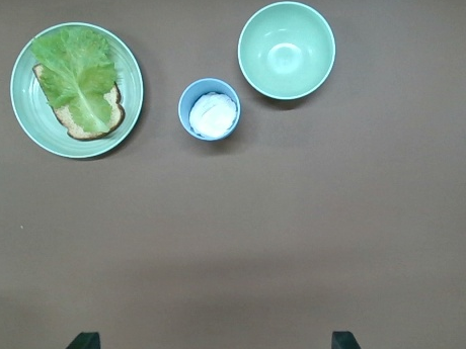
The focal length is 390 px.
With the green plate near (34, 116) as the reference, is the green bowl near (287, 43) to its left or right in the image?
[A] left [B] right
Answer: [B]
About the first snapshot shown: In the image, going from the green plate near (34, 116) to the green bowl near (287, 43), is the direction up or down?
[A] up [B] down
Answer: [A]
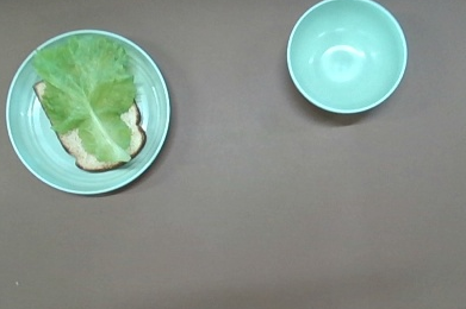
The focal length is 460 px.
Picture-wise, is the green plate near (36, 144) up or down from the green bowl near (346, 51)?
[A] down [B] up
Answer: [A]
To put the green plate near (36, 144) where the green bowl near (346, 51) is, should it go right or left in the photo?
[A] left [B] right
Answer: [B]
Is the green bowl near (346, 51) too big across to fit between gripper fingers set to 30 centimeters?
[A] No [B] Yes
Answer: [A]
